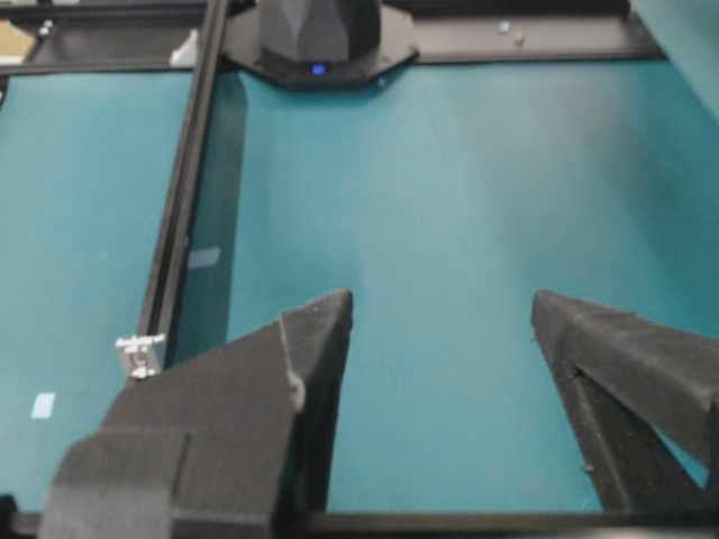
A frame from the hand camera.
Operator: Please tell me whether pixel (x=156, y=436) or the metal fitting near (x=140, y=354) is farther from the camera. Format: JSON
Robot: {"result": "metal fitting near (x=140, y=354)"}
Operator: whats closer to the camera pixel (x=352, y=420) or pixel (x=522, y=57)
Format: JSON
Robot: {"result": "pixel (x=352, y=420)"}
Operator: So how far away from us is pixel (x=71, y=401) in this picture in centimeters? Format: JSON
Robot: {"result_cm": 44.3}
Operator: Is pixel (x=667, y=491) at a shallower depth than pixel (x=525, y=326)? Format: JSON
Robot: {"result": true}
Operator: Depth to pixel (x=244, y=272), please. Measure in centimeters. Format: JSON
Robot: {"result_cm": 53.0}
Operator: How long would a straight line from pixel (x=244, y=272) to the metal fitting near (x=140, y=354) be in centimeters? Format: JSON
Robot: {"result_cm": 14.6}
